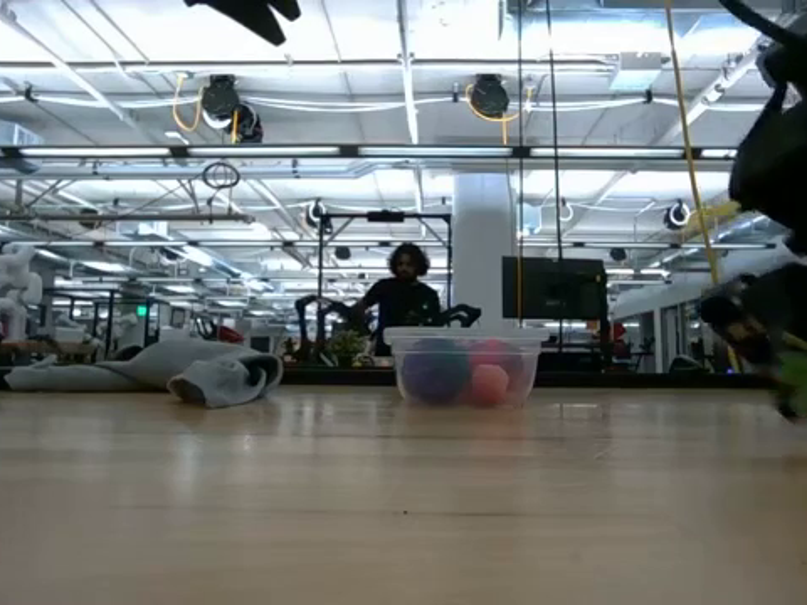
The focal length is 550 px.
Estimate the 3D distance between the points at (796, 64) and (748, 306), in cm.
12.8
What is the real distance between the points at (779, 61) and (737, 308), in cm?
13.7
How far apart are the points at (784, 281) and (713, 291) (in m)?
0.051
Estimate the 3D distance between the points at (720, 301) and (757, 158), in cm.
8.4
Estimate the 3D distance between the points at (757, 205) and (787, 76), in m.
0.081
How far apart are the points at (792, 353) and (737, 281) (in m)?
0.066
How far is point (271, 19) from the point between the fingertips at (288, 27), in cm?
3.0
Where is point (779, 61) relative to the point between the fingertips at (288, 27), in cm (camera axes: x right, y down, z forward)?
30.6, 9.9, -16.2
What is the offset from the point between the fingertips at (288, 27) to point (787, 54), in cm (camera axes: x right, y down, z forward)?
30.5, 10.0, -17.1
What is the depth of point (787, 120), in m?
0.255
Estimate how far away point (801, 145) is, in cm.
24.1
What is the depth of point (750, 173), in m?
0.264
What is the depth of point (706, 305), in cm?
31.9
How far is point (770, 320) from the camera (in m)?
0.274
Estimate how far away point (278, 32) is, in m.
0.476
